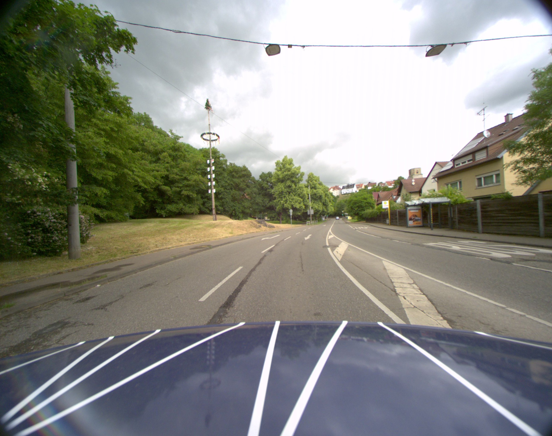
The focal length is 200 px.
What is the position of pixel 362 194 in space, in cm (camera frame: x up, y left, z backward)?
(555, -2096, -4795)

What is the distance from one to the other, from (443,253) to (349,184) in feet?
92.3

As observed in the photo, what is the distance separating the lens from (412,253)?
8630 mm

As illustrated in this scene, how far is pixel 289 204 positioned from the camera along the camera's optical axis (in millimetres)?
41654

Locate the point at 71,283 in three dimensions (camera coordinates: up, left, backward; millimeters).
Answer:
(-1868, 5857, -5747)

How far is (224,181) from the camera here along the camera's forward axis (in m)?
45.6

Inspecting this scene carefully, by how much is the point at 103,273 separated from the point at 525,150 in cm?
1889

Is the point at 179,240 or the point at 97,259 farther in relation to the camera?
the point at 179,240

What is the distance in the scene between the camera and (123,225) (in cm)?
1988

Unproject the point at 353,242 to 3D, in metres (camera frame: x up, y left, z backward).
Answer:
(-1.63, -5.24, -13.37)

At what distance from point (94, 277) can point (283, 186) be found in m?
38.1

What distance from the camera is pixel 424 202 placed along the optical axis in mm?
17370

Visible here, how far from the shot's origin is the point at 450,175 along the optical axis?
26.7 metres

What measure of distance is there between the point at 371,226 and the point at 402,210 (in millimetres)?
6592

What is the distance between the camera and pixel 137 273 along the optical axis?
650cm

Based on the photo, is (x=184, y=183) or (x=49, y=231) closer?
(x=49, y=231)

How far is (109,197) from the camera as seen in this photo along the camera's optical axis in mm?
18863

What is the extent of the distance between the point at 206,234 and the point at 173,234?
2.64 meters

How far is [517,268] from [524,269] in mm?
118

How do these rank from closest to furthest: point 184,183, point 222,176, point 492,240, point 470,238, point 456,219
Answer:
point 492,240 → point 470,238 → point 456,219 → point 184,183 → point 222,176

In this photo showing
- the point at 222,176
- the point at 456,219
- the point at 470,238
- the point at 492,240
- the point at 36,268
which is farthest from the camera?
the point at 222,176

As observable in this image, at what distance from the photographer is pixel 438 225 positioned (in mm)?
18317
